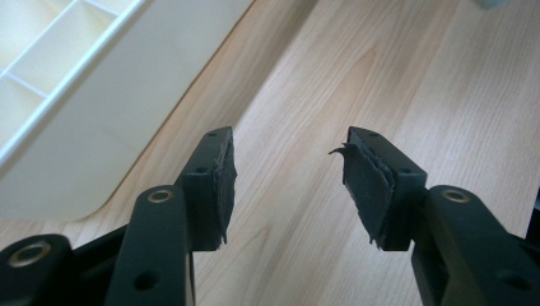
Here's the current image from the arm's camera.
Query: distance from camera to the point at (87,103)? Give it in cm.
Result: approximately 11.6 centimeters
Query: Given 29 centimeters, is the point at (526,216) nearer the camera than that?
Result: yes
Query: Is the point at (40,54) at a shallower depth than the point at (357,37)?
Result: yes
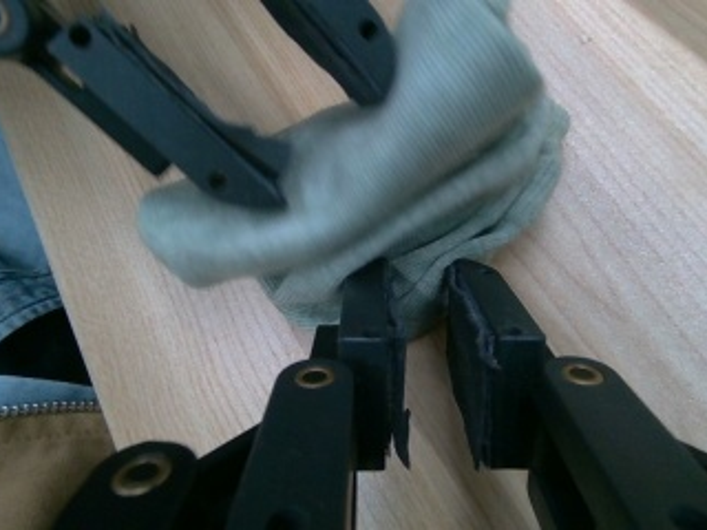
Query: distance from camera to the point at (87,69)? Give it in cm.
Result: approximately 7.1 centimeters
Query: Given 22 centimeters, is the point at (82,146) nearer the camera than that?
Result: yes
Query: Is the point at (442,115) at a shallower depth than the point at (427,414)?
Result: yes
